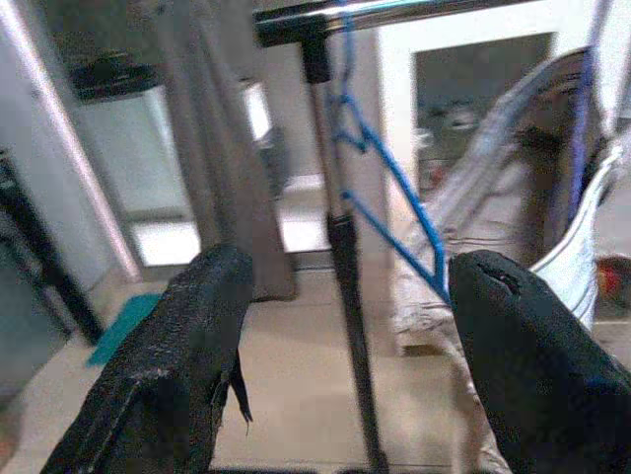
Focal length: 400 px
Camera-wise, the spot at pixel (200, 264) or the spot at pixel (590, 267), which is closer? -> spot at pixel (200, 264)
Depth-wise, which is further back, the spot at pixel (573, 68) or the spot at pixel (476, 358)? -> spot at pixel (573, 68)
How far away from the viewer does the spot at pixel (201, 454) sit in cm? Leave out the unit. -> 7.1
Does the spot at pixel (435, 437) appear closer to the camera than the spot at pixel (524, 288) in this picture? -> no
